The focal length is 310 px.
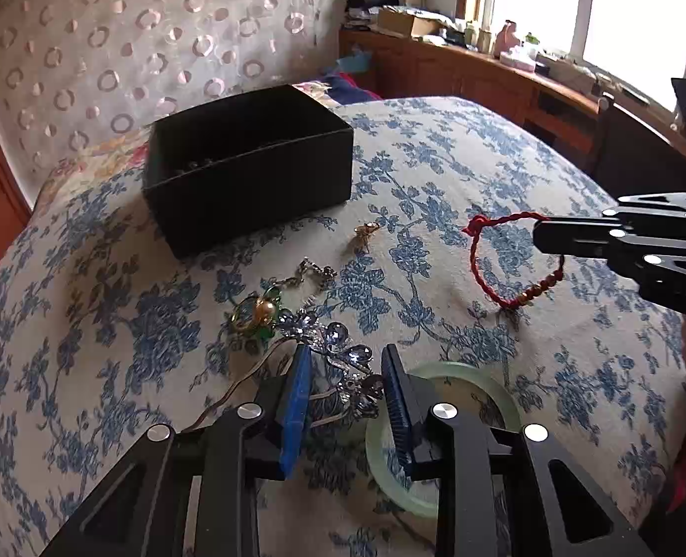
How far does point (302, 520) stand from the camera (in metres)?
0.094

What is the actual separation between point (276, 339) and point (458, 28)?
1989 millimetres

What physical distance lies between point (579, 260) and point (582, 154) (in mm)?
1134

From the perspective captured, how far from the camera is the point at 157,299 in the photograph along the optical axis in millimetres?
160

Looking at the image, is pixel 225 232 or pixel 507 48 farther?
pixel 507 48

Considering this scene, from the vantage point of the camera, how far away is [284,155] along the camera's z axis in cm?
16.1

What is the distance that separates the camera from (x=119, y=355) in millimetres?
135

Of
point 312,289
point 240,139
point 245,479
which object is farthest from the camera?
point 240,139

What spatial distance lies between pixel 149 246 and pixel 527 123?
1411mm

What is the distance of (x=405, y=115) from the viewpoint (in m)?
0.323

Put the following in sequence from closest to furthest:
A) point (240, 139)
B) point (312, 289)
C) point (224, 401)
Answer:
point (224, 401)
point (312, 289)
point (240, 139)

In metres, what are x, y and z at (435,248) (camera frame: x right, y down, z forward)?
(0.058, -0.019, 0.186)

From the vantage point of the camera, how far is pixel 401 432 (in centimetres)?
7.6

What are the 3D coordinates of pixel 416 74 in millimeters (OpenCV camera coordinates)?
(405, -1133, 1390)

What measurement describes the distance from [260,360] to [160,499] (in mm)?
96

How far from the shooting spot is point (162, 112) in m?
1.516

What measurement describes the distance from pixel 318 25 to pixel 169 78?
1.065m

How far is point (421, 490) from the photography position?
10.2 cm

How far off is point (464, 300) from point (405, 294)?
0.034 metres

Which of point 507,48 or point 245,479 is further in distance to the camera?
point 507,48

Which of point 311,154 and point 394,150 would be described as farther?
point 394,150

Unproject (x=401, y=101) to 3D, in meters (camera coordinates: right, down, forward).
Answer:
(0.077, -0.237, 0.355)

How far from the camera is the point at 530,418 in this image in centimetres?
11.8
